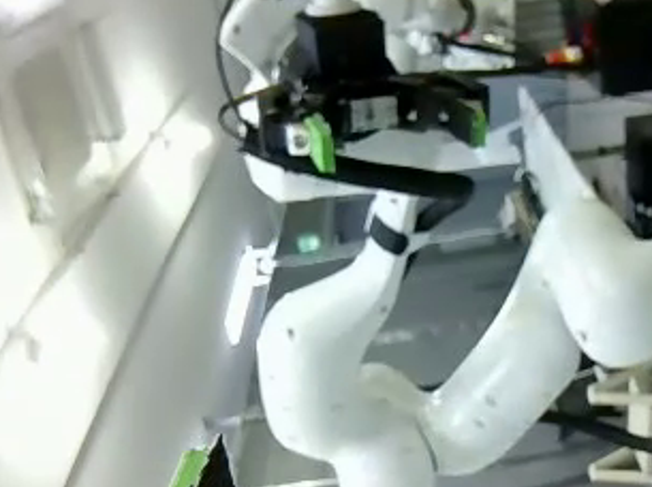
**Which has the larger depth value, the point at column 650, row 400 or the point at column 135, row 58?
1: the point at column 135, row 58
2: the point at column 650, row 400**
1

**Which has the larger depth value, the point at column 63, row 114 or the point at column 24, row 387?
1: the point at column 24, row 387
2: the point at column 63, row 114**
2

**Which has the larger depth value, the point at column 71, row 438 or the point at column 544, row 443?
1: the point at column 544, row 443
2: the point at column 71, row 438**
1

